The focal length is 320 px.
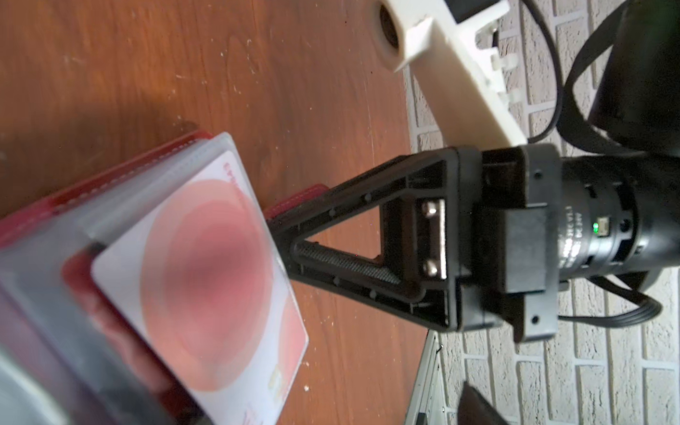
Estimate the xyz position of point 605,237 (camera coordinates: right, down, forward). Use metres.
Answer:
(0.114, 0.010, 0.137)

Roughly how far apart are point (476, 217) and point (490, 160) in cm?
2.3

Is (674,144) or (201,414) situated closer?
(201,414)

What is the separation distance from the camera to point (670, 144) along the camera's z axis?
0.123 metres

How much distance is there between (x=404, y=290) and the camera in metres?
0.128

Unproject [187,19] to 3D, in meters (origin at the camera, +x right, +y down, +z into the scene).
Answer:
(-0.058, -0.069, 0.125)

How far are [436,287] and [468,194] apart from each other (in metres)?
0.035

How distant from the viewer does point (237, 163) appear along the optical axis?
0.109 metres

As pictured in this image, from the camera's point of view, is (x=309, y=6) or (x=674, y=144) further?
(x=309, y=6)

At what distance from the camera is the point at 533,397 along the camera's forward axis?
0.592 meters

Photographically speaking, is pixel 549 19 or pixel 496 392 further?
pixel 496 392

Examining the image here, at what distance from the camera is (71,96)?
0.280ft

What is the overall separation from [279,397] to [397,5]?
0.469 ft

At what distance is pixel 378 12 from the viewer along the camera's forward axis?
0.462 ft

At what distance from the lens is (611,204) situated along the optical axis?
0.138m

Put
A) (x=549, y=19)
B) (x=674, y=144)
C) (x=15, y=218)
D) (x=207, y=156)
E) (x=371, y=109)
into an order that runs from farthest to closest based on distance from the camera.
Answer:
(x=549, y=19), (x=371, y=109), (x=674, y=144), (x=207, y=156), (x=15, y=218)

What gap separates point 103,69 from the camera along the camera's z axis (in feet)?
0.308

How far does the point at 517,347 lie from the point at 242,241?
25.48 inches

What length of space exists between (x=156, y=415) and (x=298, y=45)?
0.198 meters

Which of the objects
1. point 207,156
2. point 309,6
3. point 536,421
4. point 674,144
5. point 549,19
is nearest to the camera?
point 207,156

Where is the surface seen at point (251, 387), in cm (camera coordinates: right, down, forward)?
(-2.7, 5.0, 9.8)

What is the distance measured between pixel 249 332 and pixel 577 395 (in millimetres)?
700

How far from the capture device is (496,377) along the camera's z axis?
2.007ft
